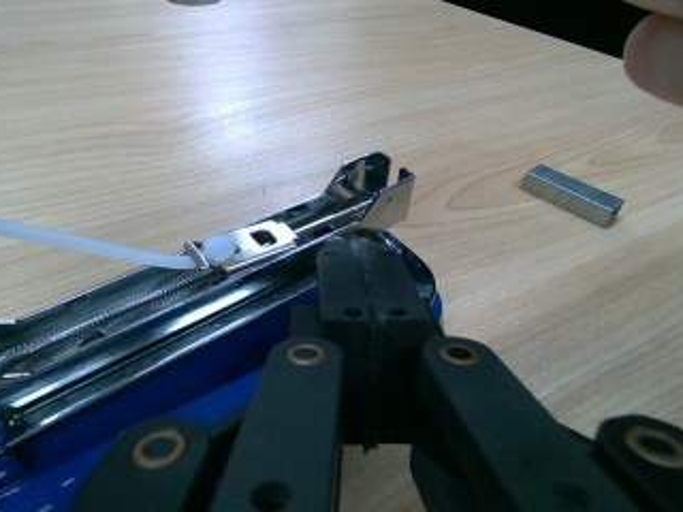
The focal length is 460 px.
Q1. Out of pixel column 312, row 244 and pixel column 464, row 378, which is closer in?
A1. pixel column 464, row 378

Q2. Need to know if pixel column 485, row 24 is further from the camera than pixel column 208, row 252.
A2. Yes

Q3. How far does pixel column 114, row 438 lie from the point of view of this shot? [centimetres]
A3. 7.7

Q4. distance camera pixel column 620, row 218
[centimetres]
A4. 19.1

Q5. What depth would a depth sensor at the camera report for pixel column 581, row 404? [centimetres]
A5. 12.1

